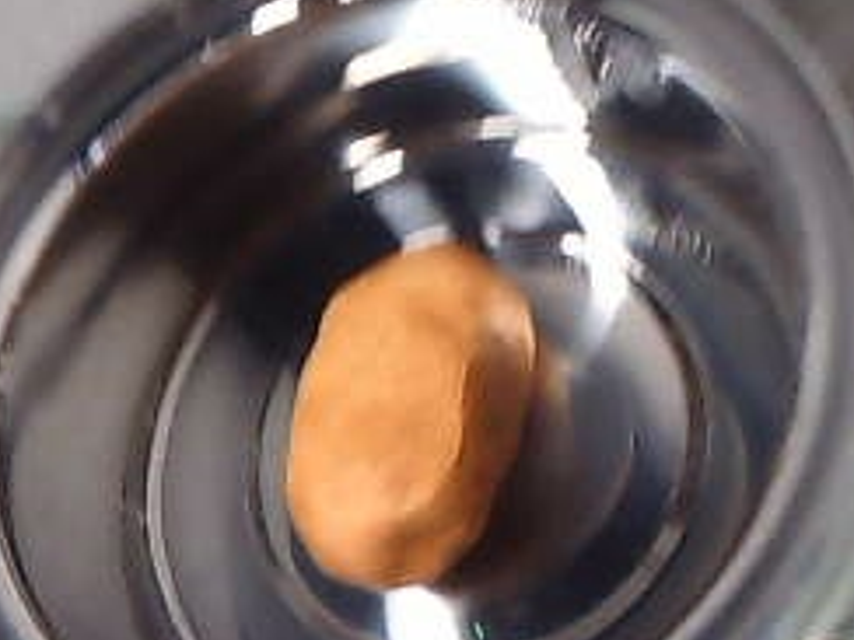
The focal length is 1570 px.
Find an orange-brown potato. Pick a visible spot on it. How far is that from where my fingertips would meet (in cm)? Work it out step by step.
Where the fingertips would meet: pixel (488, 502), depth ≈ 13.4 cm
Orange-brown potato: pixel (418, 368), depth ≈ 38.4 cm
Forward = object depth − fingertip depth = 38.4 − 13.4 = 25.0 cm
Right of the fingertips ≈ -1.7 cm
Down from the fingertips ≈ 1.6 cm
Straight-line distance = √(forward² + right² + down²) = √(25.0² + (-1.7)² + 1.6²) = 25.1 cm
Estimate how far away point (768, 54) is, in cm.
36.5
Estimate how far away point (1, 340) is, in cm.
38.4
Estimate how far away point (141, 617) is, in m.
0.402
